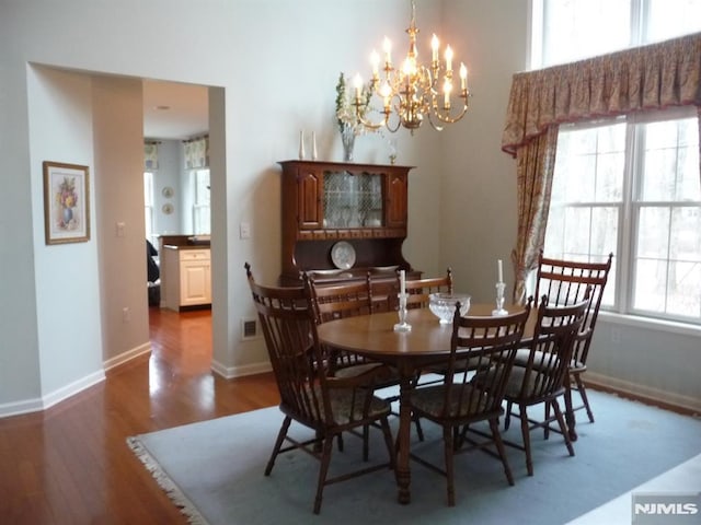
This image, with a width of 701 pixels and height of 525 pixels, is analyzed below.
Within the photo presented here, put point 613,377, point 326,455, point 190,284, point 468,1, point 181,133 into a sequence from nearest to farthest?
1. point 326,455
2. point 613,377
3. point 468,1
4. point 190,284
5. point 181,133

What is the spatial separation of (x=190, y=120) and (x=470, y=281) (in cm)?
524

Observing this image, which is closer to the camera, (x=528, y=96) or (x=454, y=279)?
(x=528, y=96)

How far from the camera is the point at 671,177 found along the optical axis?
4.02m

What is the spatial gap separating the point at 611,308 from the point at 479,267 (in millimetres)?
1310

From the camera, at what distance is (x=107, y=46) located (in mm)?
3898

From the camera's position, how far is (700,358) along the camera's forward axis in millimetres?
3875

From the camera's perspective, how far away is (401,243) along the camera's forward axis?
5.34m

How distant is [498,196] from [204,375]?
9.72 feet

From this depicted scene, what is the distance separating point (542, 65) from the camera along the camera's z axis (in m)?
4.77

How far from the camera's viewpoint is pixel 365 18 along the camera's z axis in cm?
511

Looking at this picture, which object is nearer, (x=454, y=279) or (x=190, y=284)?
(x=454, y=279)

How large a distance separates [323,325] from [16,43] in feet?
8.48

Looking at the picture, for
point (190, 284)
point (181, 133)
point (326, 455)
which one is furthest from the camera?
point (181, 133)

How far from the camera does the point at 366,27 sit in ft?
16.8

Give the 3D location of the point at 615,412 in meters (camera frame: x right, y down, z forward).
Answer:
(1.74, 0.99, 3.82)

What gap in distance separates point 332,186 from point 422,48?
1781 millimetres

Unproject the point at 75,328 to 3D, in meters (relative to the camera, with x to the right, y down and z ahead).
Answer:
(-1.99, 0.48, 4.20)

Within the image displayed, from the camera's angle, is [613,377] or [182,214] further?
[182,214]

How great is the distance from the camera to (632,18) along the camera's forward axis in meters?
4.12

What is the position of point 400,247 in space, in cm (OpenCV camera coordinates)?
(46, -14, 534)

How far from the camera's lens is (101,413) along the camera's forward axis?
12.4 feet

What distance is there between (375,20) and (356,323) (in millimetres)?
3185
